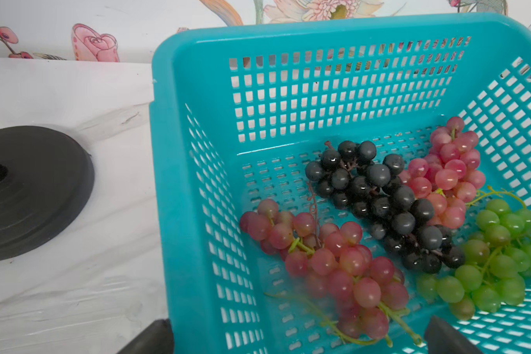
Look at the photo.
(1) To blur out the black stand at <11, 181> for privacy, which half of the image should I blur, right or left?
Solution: left
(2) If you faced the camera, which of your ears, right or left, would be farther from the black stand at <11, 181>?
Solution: left
